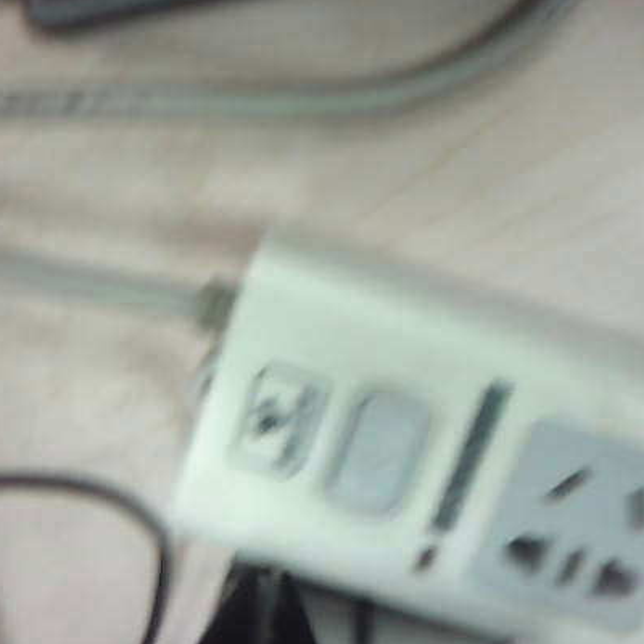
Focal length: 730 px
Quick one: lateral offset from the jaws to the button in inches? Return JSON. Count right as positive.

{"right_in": 0.6}

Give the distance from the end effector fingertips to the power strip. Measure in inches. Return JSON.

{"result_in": 2.0}

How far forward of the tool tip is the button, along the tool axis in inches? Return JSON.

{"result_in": 1.3}

